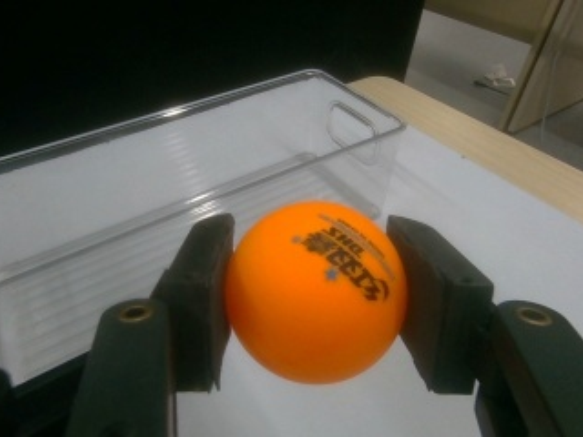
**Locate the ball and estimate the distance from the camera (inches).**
(x=316, y=292), 2.5 inches

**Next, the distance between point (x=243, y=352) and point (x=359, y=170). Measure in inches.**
Approximately 4.9 inches.

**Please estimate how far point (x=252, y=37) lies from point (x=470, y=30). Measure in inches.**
Approximately 80.1 inches.

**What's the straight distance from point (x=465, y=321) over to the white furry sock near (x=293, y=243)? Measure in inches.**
Not in this picture.

